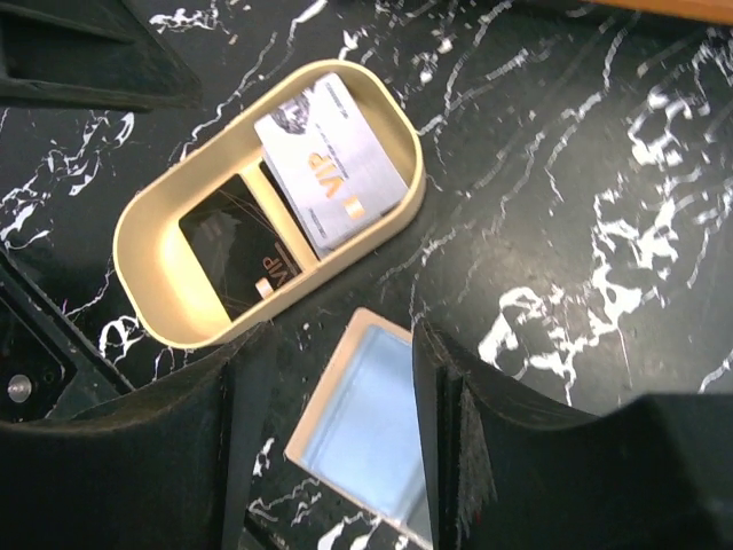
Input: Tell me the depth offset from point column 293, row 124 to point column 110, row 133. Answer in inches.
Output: 2.9
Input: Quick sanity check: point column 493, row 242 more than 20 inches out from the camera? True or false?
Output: False.
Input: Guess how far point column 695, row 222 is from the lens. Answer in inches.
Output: 9.4
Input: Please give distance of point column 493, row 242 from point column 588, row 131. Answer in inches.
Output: 3.2
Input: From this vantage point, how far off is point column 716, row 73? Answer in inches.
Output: 9.5
